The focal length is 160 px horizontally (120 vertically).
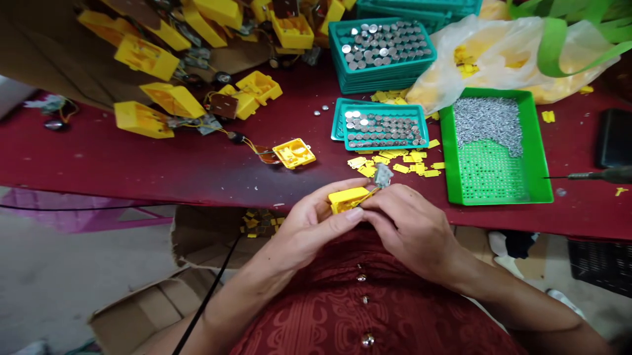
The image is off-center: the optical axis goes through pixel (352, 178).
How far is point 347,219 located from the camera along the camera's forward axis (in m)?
0.13

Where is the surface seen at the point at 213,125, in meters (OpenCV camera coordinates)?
(-0.201, -0.102, 0.230)

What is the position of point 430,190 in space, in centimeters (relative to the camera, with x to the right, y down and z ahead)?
(12.7, 2.4, 26.0)

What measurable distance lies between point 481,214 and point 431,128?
20.9 cm

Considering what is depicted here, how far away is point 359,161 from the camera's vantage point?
0.25 meters

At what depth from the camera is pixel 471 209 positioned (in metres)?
0.26

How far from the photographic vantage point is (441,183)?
26.2 cm

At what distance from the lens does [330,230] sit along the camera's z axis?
12.7cm

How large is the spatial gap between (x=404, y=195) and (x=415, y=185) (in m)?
0.12

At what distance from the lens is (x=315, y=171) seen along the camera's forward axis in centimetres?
24.6

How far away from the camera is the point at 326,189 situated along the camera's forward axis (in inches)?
6.68

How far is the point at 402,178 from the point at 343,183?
4.76 inches

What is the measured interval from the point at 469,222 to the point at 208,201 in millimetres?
405

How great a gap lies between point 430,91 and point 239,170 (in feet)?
1.08

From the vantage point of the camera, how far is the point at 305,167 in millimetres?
246

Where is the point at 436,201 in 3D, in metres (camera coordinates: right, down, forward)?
(0.137, 0.048, 0.259)

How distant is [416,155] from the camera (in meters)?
0.26

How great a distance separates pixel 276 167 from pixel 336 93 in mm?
188
